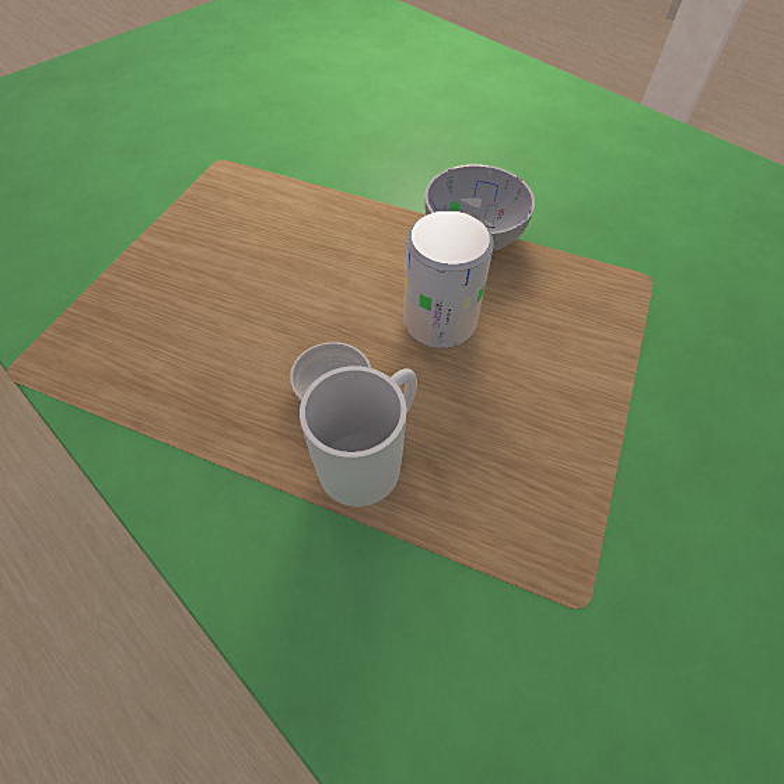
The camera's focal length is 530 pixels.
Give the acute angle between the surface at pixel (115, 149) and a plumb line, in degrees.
90
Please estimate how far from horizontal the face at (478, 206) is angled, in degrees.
40
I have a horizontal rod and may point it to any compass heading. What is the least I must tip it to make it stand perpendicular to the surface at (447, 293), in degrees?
0
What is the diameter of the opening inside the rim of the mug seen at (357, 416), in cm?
6.7
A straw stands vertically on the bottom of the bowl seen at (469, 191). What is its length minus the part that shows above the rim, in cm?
4.8
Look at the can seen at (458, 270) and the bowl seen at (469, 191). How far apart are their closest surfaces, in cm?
4.1
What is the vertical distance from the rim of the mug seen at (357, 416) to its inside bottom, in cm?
9.2
